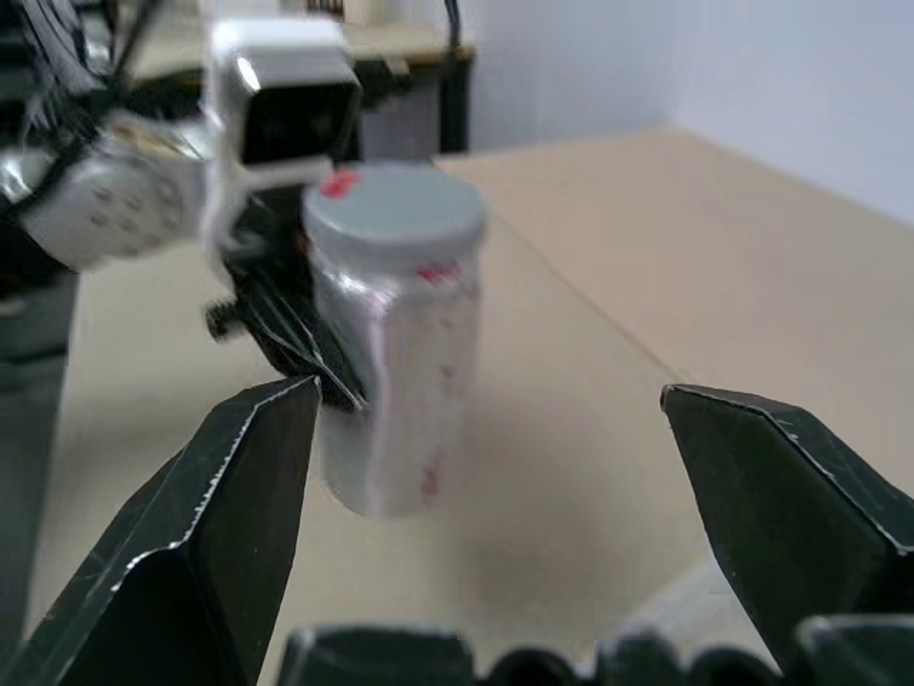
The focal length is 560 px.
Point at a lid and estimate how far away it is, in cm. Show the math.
Pixel: (389, 213)
Opposite edges: (306, 215), (484, 215)
Size in the image = 484 - 306 = 178 px
Physical size ~ 5.3 cm
Depth = focal length * physical size / size in the image = 560 * 5.3 / 178 = 16.7 cm
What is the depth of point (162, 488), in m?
0.06
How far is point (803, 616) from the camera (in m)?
0.07
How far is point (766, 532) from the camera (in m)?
0.07
